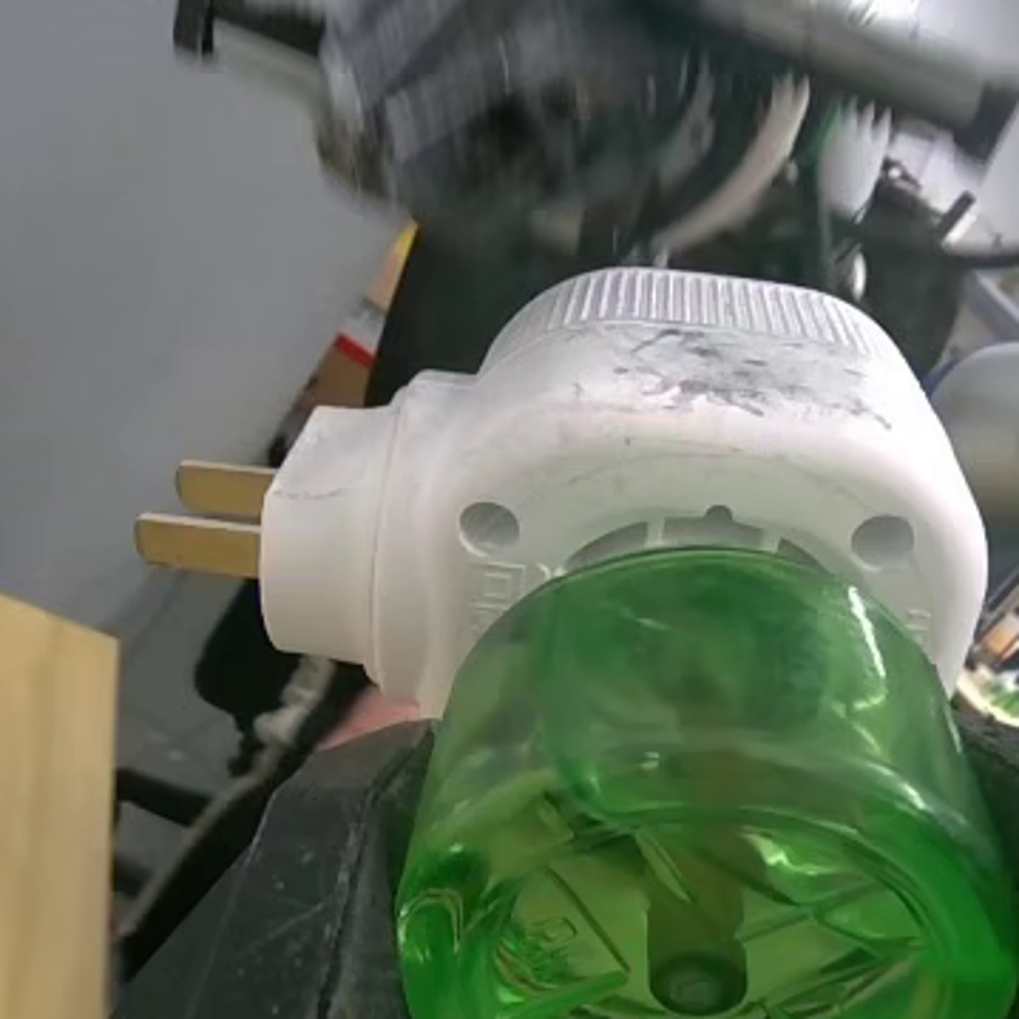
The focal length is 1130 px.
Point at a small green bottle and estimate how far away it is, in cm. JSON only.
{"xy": [708, 918], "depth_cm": 7.9}
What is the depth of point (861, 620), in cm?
8.9
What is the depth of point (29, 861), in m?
0.42
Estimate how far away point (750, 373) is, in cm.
10.4
